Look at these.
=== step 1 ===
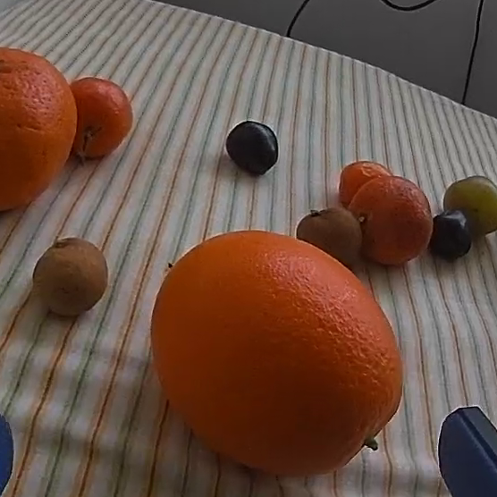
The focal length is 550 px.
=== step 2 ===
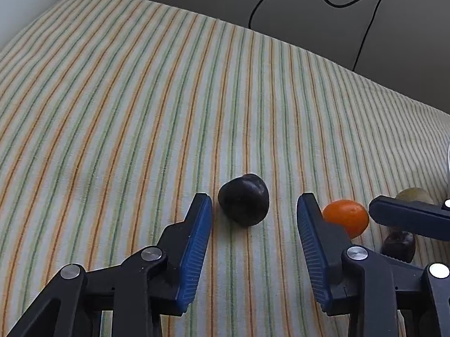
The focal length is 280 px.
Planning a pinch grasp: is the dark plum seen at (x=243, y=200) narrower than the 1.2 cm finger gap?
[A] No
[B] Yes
A
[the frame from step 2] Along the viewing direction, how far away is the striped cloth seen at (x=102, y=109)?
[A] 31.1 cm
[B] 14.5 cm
B
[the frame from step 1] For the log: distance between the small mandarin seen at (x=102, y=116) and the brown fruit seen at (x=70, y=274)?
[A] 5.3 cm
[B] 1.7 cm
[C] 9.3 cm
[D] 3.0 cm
C
